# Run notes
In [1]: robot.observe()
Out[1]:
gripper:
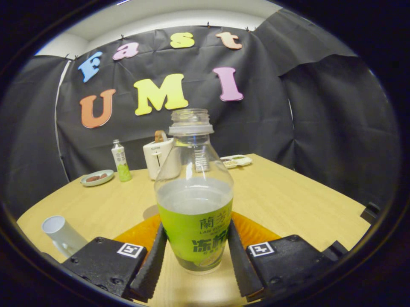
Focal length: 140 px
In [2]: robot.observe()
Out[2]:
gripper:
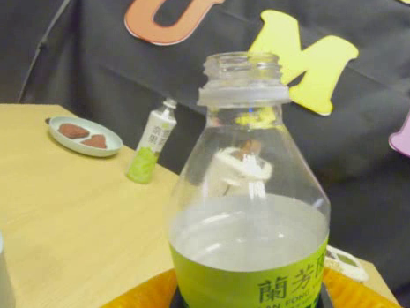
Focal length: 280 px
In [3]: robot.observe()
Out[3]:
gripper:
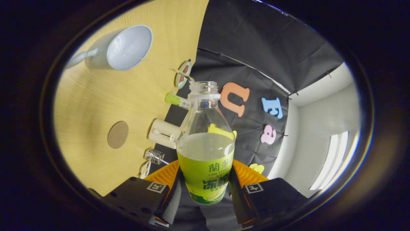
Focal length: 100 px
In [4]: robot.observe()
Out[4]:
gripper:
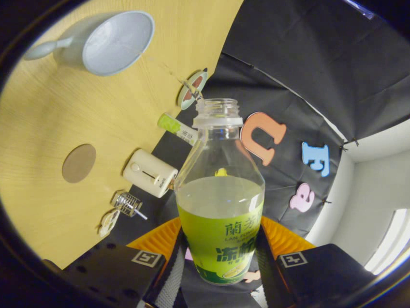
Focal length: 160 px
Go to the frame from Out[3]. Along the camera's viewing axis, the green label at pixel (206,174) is 9.0 cm out.
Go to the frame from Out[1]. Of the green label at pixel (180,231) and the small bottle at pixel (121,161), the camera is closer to the green label.
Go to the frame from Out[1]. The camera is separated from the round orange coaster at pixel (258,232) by 9.0 cm.
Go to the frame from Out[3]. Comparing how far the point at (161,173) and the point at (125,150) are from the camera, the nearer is the point at (161,173).
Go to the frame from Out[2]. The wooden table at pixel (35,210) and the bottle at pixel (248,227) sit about 40.9 cm from each other.
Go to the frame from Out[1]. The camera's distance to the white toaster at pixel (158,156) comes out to 49.9 cm.
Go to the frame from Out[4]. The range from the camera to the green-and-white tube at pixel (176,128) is 55.8 cm.
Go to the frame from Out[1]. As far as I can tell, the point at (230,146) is 84.5 cm from the camera.
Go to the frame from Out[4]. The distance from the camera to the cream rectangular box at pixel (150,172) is 48.7 cm.
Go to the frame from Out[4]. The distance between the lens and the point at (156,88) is 47.6 cm.
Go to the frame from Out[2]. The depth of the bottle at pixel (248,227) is 8.8 cm.
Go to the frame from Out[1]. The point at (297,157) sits 83.8 cm from the camera.
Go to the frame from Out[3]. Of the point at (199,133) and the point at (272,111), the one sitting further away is the point at (272,111).
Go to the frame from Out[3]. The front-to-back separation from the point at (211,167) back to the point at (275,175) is 91.4 cm.
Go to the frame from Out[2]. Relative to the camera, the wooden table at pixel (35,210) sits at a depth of 37.5 cm.
